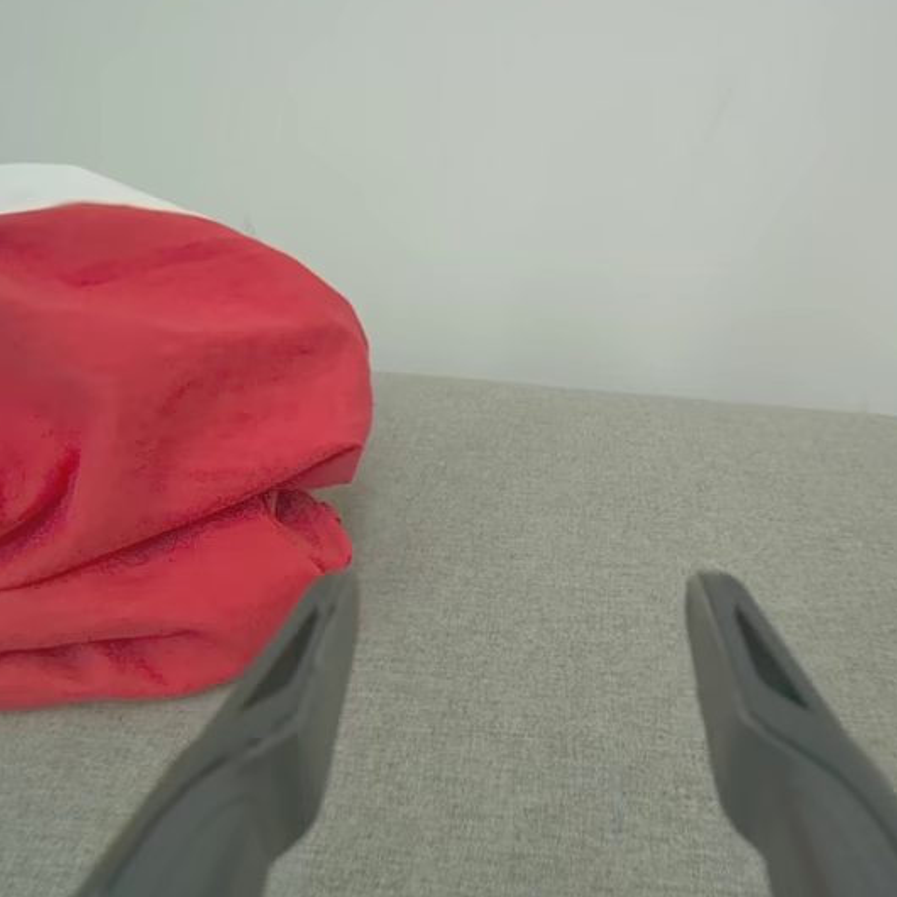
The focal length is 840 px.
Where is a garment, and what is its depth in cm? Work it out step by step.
Position in the image: (60, 537)
Edges: (54, 700), (72, 183)
Apparent span = √((72 − 54)² + (700 − 183)²) = 517 px
Actual span ≈ 14.7 cm
Depth = focal length × actual span ÷ apparent span = 840 × 14.7 ÷ 517 = 23.9 cm
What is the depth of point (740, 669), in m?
0.086
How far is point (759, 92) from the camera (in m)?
0.489
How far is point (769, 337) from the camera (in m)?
0.569
